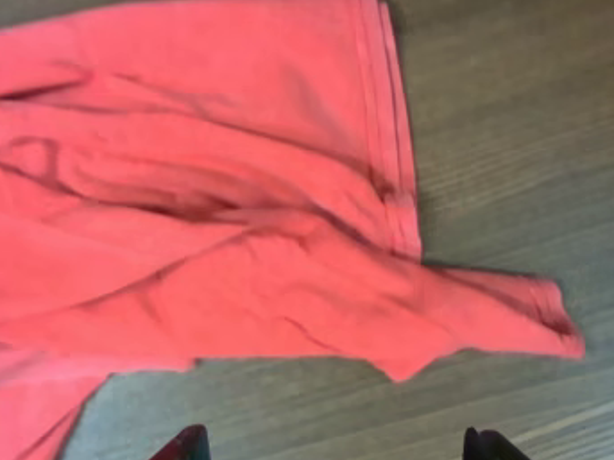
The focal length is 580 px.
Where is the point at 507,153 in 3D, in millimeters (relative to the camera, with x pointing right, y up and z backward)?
(108, 41, -306)

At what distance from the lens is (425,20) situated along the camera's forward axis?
0.316 metres

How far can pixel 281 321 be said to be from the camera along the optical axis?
295 millimetres

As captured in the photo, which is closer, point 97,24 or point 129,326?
point 129,326

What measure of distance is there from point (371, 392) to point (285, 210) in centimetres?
10.6

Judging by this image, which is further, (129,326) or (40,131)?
(40,131)

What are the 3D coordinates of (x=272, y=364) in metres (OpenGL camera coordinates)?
(-0.017, -0.071, -0.307)

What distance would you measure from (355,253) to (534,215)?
10.0 cm

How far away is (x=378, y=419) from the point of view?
0.985ft

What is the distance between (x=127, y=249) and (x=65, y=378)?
0.255 ft

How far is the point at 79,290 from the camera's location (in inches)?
12.09

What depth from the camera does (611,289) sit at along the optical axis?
0.968 feet

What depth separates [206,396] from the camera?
1.015 feet

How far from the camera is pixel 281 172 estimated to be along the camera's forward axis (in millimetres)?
313

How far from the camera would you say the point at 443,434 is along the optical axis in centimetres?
29.7

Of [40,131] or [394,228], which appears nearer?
[394,228]

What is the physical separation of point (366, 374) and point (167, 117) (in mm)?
174

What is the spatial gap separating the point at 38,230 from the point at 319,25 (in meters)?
0.187

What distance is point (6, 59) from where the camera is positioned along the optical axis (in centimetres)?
32.7

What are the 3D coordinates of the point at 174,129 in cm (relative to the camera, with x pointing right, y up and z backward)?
(-7.1, 5.4, -32.1)

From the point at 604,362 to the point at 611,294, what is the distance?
0.036 m
